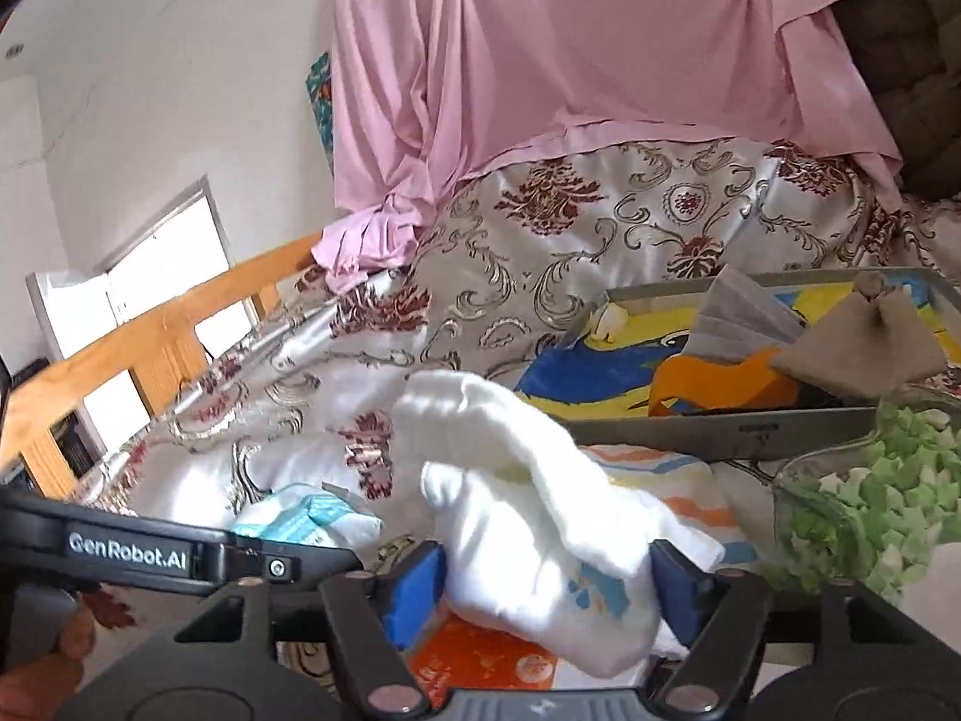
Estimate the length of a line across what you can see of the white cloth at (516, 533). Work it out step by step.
True span: about 5.5 cm
Edges: (458, 613), (578, 450)
Apparent span = sqrt((578 - 458)^2 + (613 - 450)^2) = 202 px
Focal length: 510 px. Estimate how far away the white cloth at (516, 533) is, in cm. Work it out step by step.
Depth = focal length * true span / apparent span = 510 * 5.5 / 202 = 13.9 cm
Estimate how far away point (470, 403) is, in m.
0.15
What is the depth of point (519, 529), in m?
0.13
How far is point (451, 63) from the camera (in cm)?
84.6
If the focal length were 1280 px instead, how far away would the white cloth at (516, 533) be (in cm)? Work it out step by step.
Depth = focal length * true span / apparent span = 1280 * 5.5 / 202 = 34.9 cm
